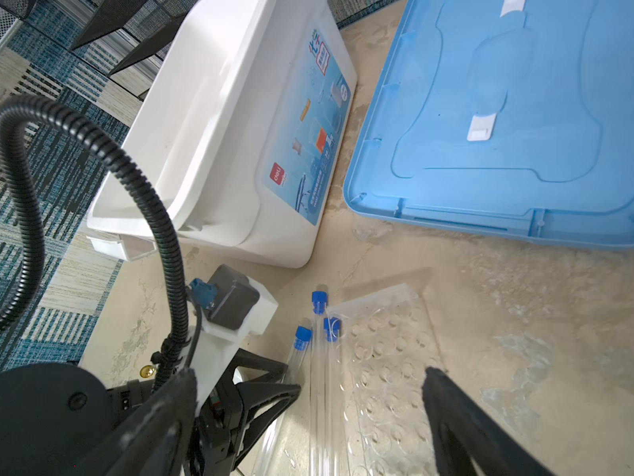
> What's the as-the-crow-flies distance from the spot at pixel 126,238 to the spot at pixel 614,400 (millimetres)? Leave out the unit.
335
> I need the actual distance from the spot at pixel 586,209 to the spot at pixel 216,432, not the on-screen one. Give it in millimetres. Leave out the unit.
290
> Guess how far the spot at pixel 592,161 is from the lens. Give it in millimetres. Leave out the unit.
196
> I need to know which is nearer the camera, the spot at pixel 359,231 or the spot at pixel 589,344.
spot at pixel 589,344
